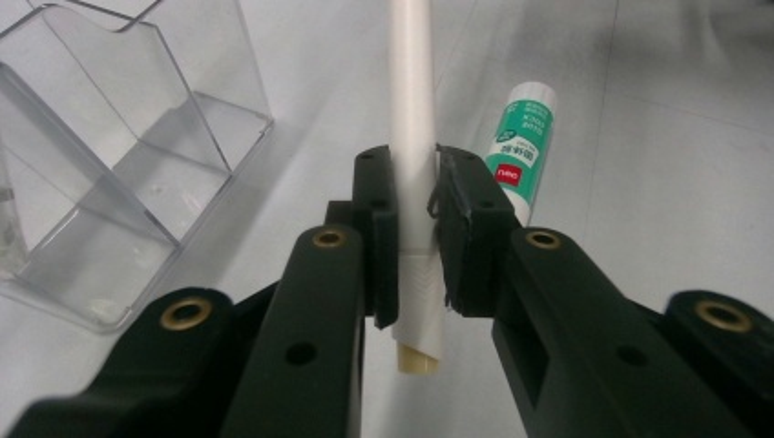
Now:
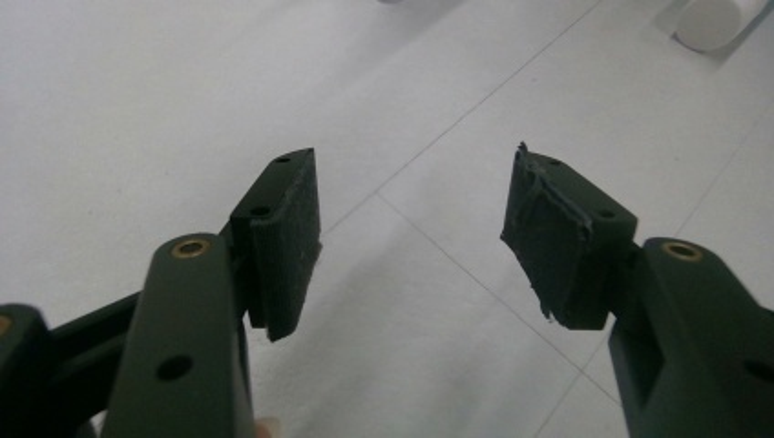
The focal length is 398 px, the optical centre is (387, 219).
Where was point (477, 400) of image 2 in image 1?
out of view
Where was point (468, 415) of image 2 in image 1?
out of view
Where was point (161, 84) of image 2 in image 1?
out of view
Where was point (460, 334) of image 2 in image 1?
out of view
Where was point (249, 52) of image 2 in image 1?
out of view
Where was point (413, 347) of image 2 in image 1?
out of view
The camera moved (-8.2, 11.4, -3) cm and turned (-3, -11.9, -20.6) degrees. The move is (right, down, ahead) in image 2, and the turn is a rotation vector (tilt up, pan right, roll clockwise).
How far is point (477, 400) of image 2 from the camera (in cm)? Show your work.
Match in image 1: out of view, so can't triangulate
Depth by eye ≈ 12.0 cm
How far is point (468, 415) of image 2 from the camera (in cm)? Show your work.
Match in image 1: out of view, so can't triangulate
Depth by eye ≈ 11.8 cm
